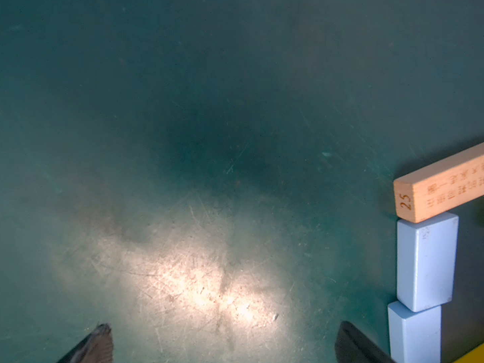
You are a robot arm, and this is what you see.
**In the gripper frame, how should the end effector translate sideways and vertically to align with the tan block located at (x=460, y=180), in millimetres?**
137 millimetres right; 34 millimetres up

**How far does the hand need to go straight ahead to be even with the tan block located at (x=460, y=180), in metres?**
Roughly 0.057 metres

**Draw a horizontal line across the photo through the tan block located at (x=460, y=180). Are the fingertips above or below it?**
Below

